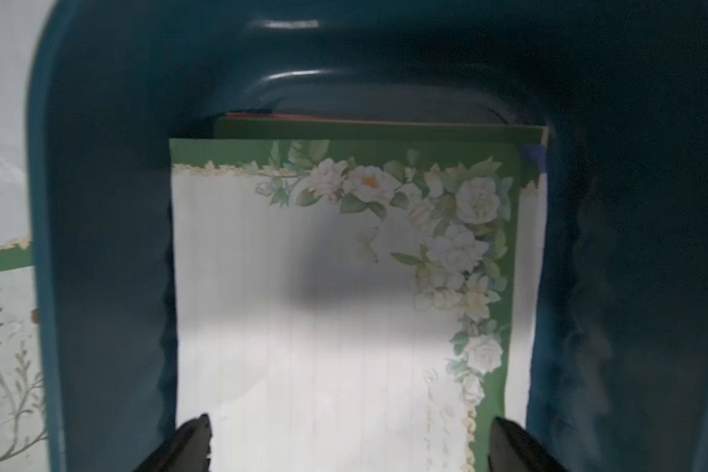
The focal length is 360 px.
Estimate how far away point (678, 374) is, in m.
0.088
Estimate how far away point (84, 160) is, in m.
0.093
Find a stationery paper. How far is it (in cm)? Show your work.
Location: (360, 253)
Edges: (178, 340), (532, 340)
Apparent size = 532 - 178 = 354 px
Real size: about 13.3 cm
Depth = focal length * real size / apparent size = 360 * 13.3 / 354 = 13.5 cm
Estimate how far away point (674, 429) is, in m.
0.089
